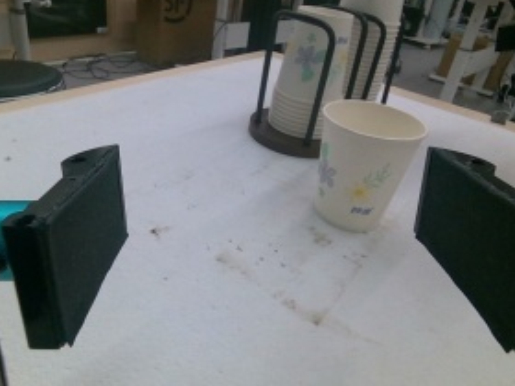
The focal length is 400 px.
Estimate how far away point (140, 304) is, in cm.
21.9
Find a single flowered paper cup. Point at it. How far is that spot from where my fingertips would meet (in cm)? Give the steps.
Where the fingertips would meet: at (269, 191), depth ≈ 11.4 cm
Single flowered paper cup: at (366, 166), depth ≈ 26.4 cm
Forward = object depth − fingertip depth = 26.4 − 11.4 = 15.0 cm
Right of the fingertips ≈ 7.7 cm
Down from the fingertips ≈ -0.7 cm
Straight-line distance = √(forward² + right² + down²) = √(15.0² + 7.7² + (-0.7)²) = 16.9 cm
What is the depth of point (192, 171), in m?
0.35
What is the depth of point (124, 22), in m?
2.92
